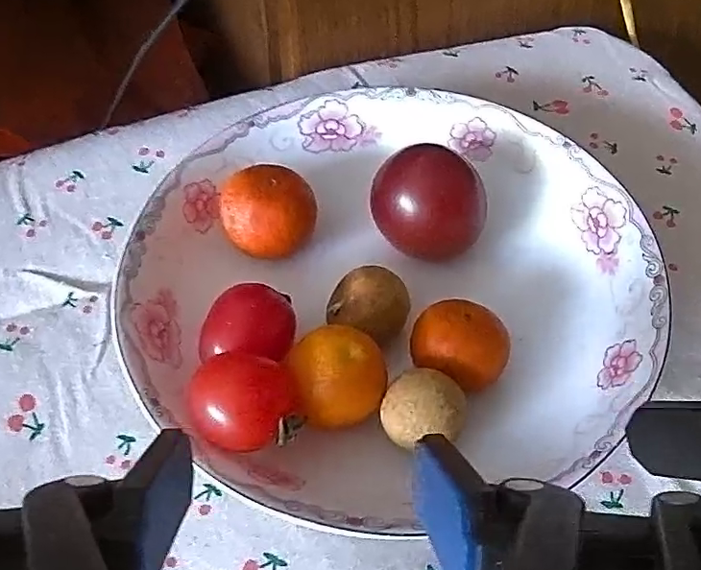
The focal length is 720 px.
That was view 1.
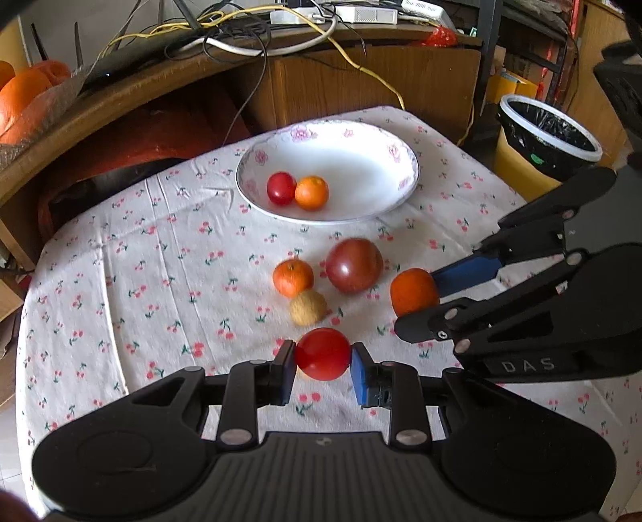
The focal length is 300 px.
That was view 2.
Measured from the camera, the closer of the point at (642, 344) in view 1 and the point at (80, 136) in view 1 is the point at (642, 344) in view 1.
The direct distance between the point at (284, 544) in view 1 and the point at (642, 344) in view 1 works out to 5.0 inches.
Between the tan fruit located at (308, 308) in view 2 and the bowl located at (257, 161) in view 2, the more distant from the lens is the bowl.
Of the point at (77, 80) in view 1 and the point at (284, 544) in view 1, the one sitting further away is the point at (77, 80) in view 1.
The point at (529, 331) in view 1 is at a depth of 9.6 inches.
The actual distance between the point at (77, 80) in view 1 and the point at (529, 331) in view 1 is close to 10.6 inches.
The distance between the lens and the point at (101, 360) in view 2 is 7.5 inches.
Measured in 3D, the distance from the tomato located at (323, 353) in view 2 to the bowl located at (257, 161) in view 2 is 9.6 inches.
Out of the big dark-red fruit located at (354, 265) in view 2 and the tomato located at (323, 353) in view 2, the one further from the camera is the big dark-red fruit.
